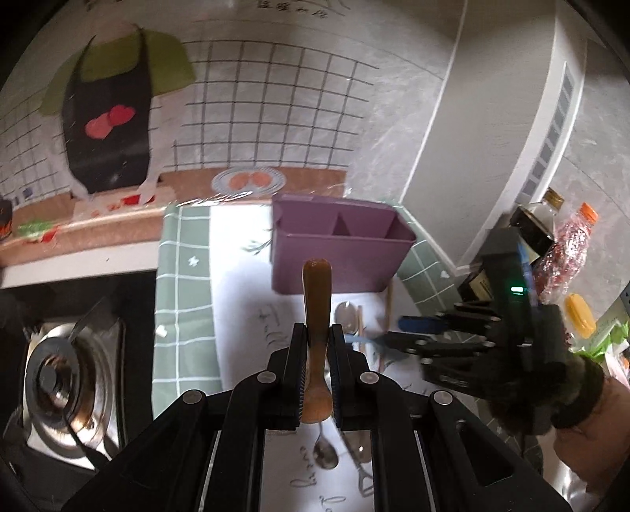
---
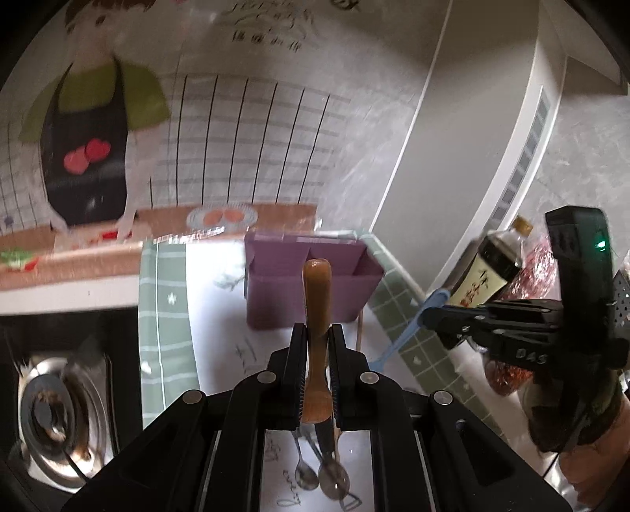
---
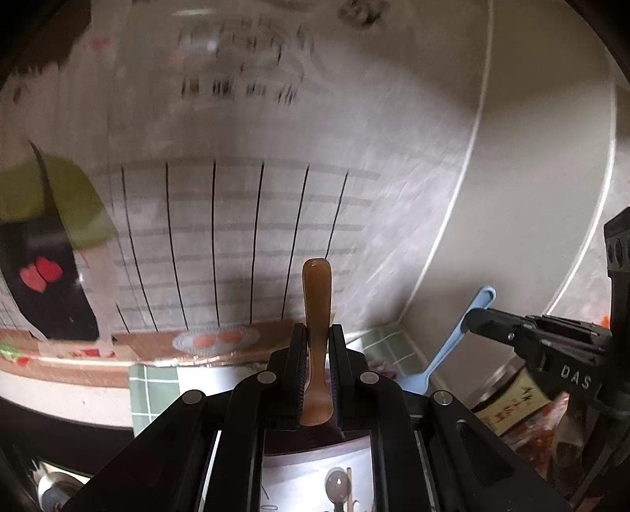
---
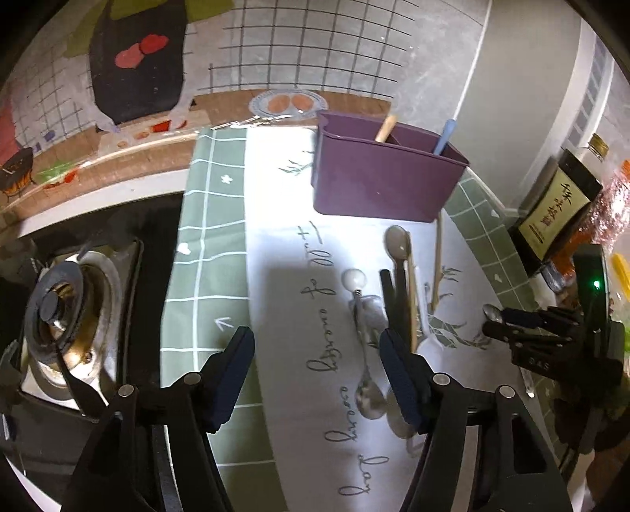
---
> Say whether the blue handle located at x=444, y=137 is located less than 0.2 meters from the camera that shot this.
no
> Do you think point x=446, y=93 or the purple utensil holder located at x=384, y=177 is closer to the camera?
the purple utensil holder located at x=384, y=177
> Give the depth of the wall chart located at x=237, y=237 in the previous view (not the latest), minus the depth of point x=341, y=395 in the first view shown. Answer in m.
0.145 meters
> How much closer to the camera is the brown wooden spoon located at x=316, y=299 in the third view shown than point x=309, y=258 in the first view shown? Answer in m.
0.185 meters
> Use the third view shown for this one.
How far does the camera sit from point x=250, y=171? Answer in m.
about 0.185 meters
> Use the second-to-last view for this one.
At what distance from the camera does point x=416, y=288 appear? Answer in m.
about 0.382 meters
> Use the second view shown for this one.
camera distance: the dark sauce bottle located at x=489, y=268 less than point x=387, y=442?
no
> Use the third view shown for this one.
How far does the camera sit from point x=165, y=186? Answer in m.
about 0.162 meters
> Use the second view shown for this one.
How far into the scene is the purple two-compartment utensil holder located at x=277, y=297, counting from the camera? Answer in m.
about 0.293 meters
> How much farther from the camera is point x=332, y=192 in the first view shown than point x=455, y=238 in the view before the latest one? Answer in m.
0.104 meters
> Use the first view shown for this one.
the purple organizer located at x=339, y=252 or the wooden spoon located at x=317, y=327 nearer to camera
the wooden spoon
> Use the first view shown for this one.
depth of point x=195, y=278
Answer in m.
about 0.299 meters
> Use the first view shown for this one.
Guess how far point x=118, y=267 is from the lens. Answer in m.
about 0.291 meters
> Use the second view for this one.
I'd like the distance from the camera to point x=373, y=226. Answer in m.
about 0.518 meters
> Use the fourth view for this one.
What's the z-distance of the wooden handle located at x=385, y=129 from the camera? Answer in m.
about 0.260 meters
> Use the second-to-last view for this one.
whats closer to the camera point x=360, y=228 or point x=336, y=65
point x=336, y=65
